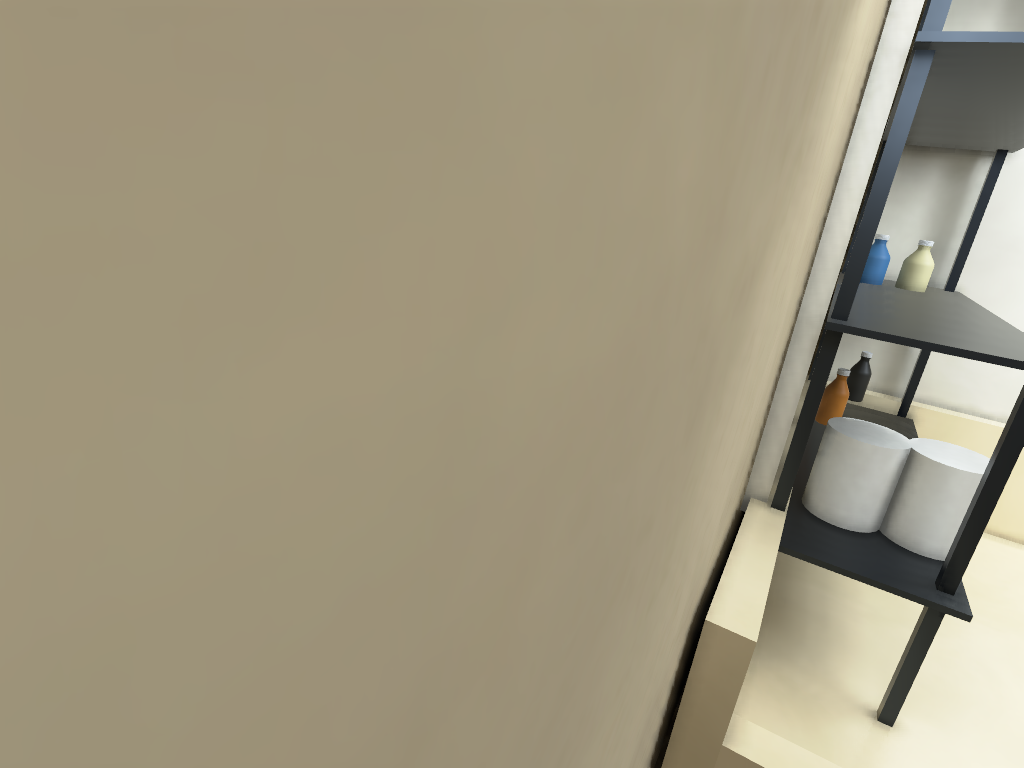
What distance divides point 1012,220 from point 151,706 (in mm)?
2742

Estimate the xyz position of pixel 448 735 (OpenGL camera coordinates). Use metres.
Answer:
(-0.016, -0.090, -0.148)

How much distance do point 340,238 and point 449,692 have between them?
0.382 feet

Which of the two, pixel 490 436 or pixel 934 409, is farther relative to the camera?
pixel 934 409

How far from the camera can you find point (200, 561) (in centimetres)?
6.6

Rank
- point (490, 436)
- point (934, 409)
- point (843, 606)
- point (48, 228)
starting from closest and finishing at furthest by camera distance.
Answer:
point (48, 228) < point (490, 436) < point (843, 606) < point (934, 409)

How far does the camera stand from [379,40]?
68 millimetres

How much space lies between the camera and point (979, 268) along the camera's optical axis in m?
2.112

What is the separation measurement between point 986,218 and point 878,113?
56.22 inches

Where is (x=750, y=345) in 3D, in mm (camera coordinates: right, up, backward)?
(230, 37, -557)

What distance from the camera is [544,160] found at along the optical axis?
110 millimetres

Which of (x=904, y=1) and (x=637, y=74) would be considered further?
(x=904, y=1)

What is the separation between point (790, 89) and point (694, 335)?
176mm

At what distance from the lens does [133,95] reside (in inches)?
1.88

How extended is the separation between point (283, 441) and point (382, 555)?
3.5cm

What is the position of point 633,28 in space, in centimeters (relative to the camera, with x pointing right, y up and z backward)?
(2.7, 7.9, -12.9)

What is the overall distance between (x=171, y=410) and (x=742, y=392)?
0.630 meters

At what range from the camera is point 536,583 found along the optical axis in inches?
6.98

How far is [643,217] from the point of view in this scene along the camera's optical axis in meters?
0.171

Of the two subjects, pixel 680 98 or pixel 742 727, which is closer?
pixel 680 98

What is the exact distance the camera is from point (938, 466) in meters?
1.256

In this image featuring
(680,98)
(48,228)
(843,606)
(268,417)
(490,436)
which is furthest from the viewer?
(843,606)

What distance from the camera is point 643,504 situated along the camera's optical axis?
29.7cm
